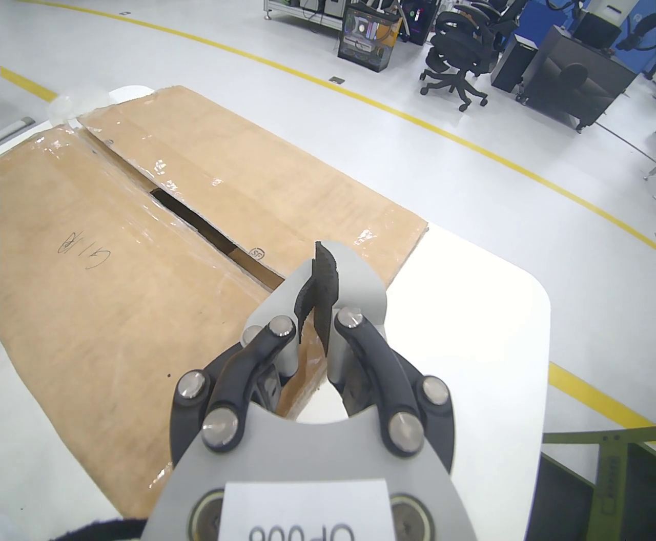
camera depth of the spot at pixel <285, 78>	191 centimetres.
the spot at pixel <393, 120> depth estimate	178 centimetres.
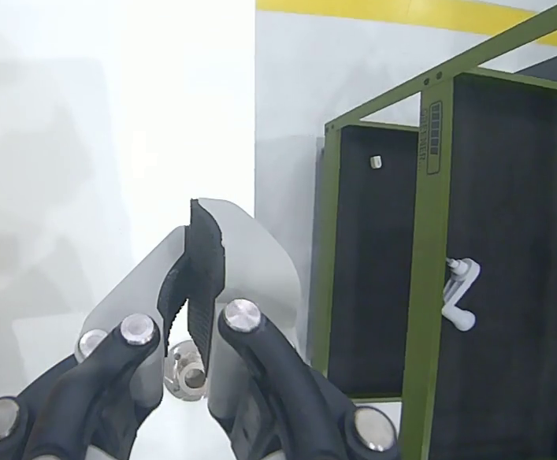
camera depth of the green metal frame rack at <435, 184>	62 centimetres.
the spot at pixel <474, 218> depth estimate	69 centimetres.
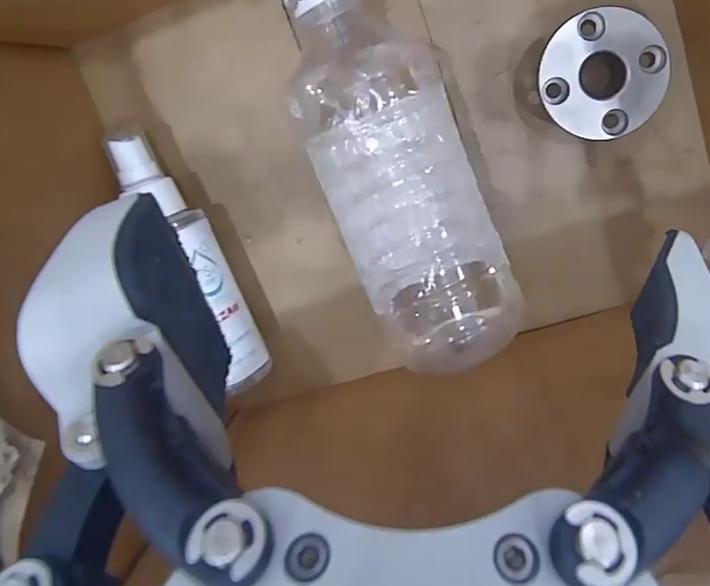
camera depth of the spot at pixel <109, 116>	27 centimetres.
the spot at pixel <2, 378> depth estimate	20 centimetres.
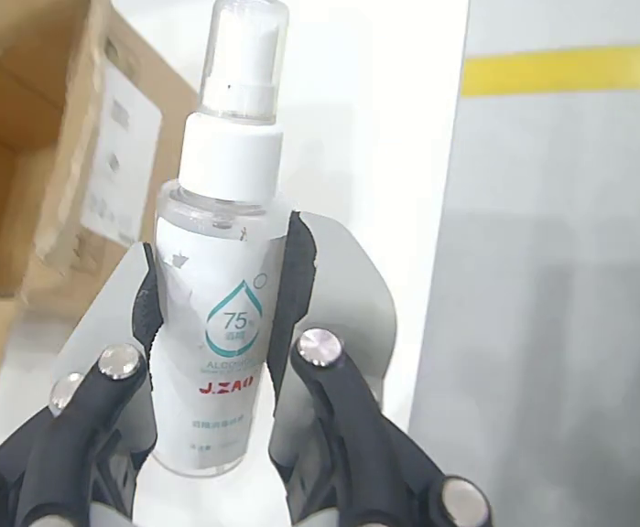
camera depth of the spot at pixel <39, 406>	42 centimetres.
the spot at pixel <29, 101> depth estimate	41 centimetres.
